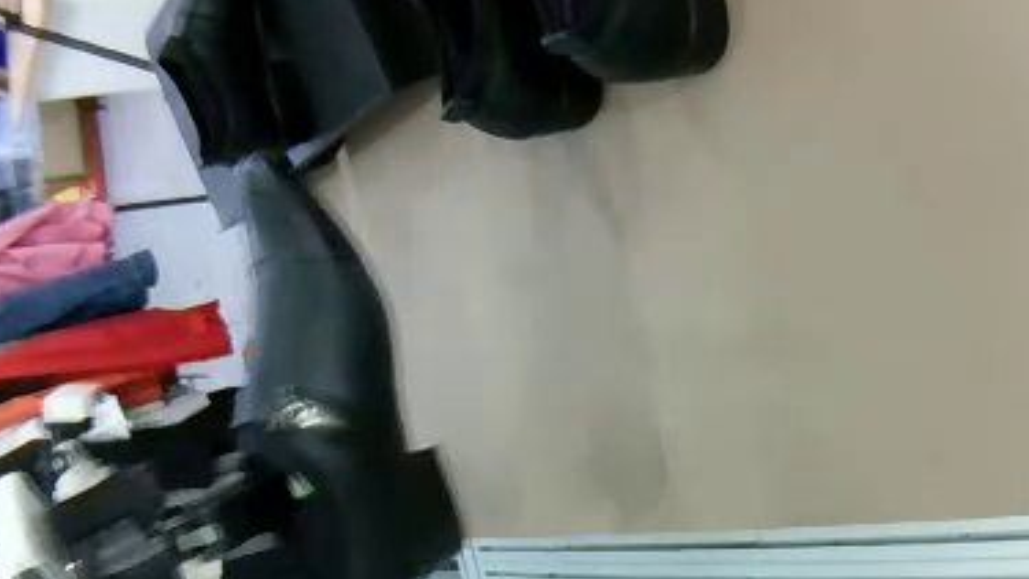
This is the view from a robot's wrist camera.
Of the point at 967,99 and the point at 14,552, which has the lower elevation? The point at 967,99.
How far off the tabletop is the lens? 41.4 cm.
